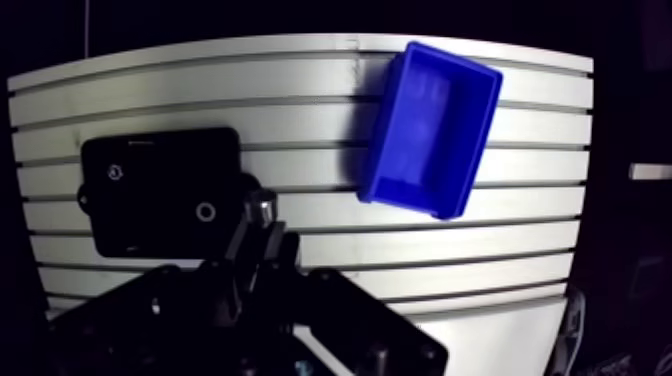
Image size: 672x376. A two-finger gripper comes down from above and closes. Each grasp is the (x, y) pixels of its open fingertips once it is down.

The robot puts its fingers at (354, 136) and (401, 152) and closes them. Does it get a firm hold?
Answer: Yes

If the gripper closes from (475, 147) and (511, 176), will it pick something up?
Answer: No

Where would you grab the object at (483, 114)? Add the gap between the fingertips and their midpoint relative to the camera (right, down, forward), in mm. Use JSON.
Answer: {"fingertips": [[359, 121], [405, 134]], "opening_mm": 48, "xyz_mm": [50, -70, 375]}

